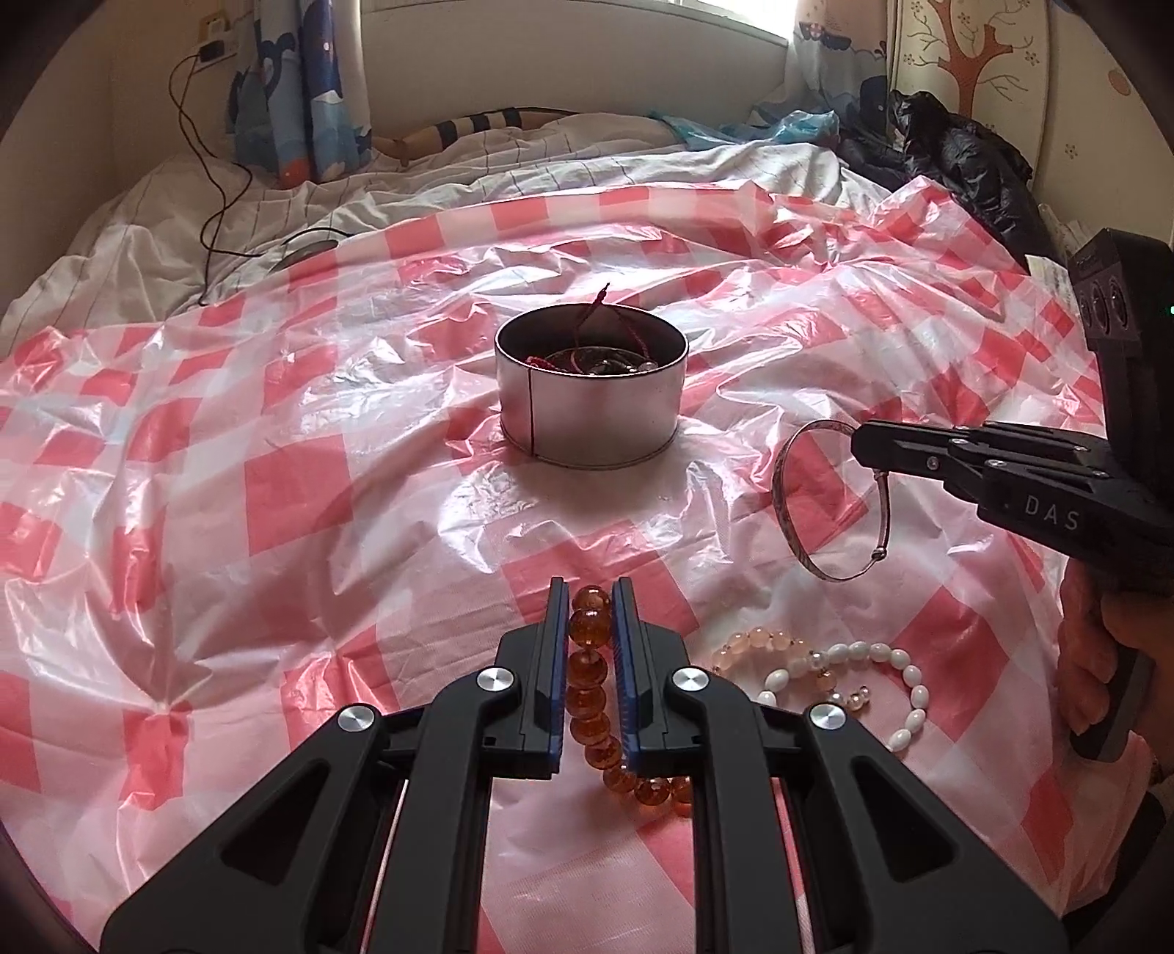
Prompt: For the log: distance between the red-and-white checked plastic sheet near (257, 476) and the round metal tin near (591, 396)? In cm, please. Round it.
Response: 17 cm

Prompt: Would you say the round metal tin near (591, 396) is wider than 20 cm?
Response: no

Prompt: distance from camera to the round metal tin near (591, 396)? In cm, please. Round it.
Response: 19 cm

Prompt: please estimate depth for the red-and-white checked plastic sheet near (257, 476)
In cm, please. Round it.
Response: 18 cm

